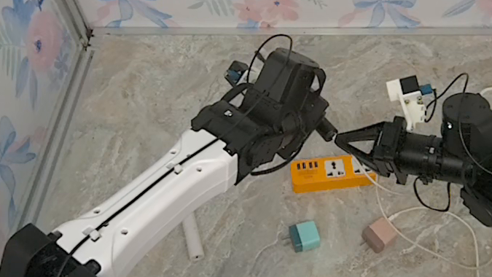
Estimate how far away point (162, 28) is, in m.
1.26
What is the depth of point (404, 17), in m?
1.25
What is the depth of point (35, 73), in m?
1.08
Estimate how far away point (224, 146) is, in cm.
55.5
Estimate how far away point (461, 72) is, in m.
1.17
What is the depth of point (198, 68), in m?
1.17
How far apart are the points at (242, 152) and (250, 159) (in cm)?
1.9
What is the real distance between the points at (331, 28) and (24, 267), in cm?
92.3
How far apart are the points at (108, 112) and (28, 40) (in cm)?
20.5
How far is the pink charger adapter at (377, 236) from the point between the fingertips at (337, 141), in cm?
21.8
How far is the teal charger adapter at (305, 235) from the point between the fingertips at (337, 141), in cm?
20.8
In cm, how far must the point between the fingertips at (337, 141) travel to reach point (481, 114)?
22.3
